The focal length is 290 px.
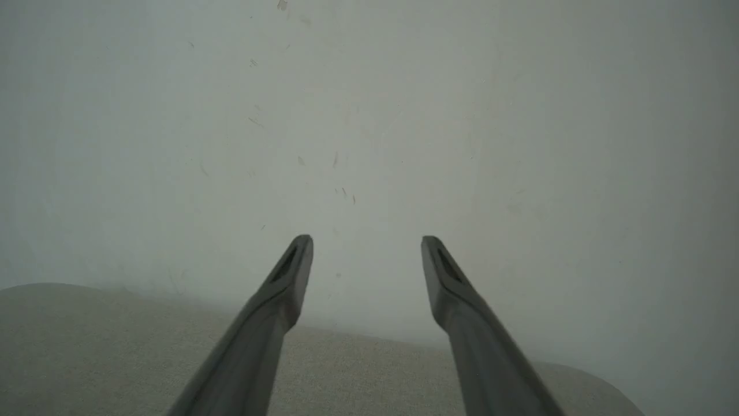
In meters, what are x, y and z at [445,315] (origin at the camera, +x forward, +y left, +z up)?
(0.081, -0.022, -0.031)

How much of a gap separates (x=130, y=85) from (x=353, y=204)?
46.5 cm

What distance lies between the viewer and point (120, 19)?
0.482 m

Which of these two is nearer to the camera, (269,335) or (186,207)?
(269,335)

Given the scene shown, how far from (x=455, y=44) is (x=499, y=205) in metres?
0.262

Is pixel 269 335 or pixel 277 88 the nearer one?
pixel 269 335

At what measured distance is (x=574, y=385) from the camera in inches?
14.39

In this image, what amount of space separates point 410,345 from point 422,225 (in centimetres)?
19.0

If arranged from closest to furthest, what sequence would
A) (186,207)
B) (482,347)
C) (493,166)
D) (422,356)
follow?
(482,347) → (422,356) → (493,166) → (186,207)

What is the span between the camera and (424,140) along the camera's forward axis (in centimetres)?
46.1

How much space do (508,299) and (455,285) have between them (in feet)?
1.595

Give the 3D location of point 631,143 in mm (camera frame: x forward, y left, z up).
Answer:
(420, -403, 97)

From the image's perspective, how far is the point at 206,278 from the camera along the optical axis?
601mm

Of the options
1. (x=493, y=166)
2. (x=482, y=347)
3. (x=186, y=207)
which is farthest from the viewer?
(x=186, y=207)

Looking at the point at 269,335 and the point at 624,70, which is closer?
the point at 269,335

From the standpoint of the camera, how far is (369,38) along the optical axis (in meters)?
0.443

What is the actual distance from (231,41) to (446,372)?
602mm

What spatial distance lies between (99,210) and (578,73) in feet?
3.090

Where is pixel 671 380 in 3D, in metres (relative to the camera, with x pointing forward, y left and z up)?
(0.477, -0.546, -0.313)

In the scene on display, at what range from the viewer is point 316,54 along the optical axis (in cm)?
45.5

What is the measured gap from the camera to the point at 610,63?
40.4cm

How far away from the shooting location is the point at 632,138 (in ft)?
1.374

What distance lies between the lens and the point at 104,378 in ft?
1.035
